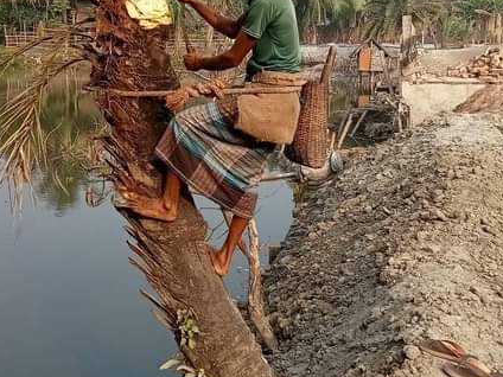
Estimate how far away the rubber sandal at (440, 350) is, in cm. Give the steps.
Edge pixels: (417, 342), (469, 355)
Actual span: about 33.9 cm
Apparent span = sqrt((469 - 417)^2 + (355 - 342)^2) = 54 px
Focal length: about 700 px
Depth = focal length * actual span / apparent span = 700 * 33.9 / 54 = 439.4 cm
